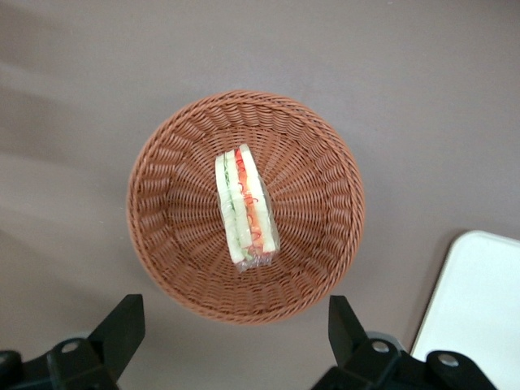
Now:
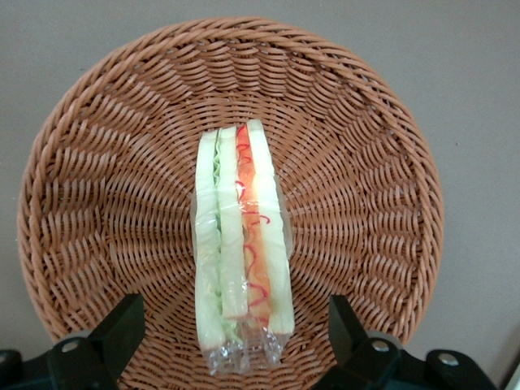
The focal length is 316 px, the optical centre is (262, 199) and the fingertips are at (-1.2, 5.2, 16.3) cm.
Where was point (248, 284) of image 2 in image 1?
[251, 232]
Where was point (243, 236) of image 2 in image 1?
[245, 210]
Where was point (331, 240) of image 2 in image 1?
[303, 205]
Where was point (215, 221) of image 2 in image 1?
[231, 205]
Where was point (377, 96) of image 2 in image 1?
[309, 120]
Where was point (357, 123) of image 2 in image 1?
[303, 134]
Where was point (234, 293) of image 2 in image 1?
[244, 236]
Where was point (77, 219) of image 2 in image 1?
[155, 219]
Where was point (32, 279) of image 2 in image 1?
[140, 254]
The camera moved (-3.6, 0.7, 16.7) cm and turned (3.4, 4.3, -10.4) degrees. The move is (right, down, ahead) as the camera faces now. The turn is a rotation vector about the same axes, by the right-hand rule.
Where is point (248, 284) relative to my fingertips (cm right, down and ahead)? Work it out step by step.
In image 1: (251, 232)
Lens distortion: small
Without the rotation = (251, 232) rotated by (-3.4, -4.3, 10.4) degrees = (220, 247)
Shift in y = 247 − 284 = -37 px
Pixels from centre = 247 − 199 = 48 px
Depth = (focal length × move down − pixels from centre × move ahead) ÷ shift = (316 × 0.7 − 48 × 16.7) ÷ (-37) = (221.2 − 801.6) ÷ (-37) = -580.4 ÷ (-37) = 15.7 cm
Right of the camera = (x − centre x) × depth ÷ focal length = (248 − 262) × 15.7 ÷ 316 = -0.7 cm
Down from the camera = (y − centre y) × depth ÷ focal length = (284 − 199) × 15.7 ÷ 316 = 4.2 cm
Offset = (right, down, depth) − fingertips = (-0.7, 4.2, 15.7) − (-1.2, 5.2, 16.3) = (0.5, -1.0, -0.6) cm
Would the fingertips close on that exact spot? maybe
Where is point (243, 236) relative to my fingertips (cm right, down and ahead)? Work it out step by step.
In image 1: (245, 210)
Lens distortion: small
Without the rotation = (245, 210) rotated by (-3.4, -4.3, 10.4) degrees = (218, 223)
Shift in x = 218 − 243 = -25 px
Pixels from centre = 218 − 262 = -44 px
Depth = (focal length × move right − pixels from centre × move ahead) ÷ shift = (316 × (-3.6) − (-44) × 16.7) ÷ (-25) = (-1137.6 − (-734.8)) ÷ (-25) = -402.8 ÷ (-25) = 16.1 cm
Right of the camera = (x − centre x) × depth ÷ focal length = (243 − 262) × 16.1 ÷ 316 = -1.0 cm
Down from the camera = (y − centre y) × depth ÷ focal length = (236 − 199) × 16.1 ÷ 316 = 1.9 cm
Offset = (right, down, depth) − fingertips = (-1.0, 1.9, 16.1) − (-1.2, 5.2, 16.3) = (0.2, -3.3, -0.2) cm
Would the fingertips close on that exact spot? no
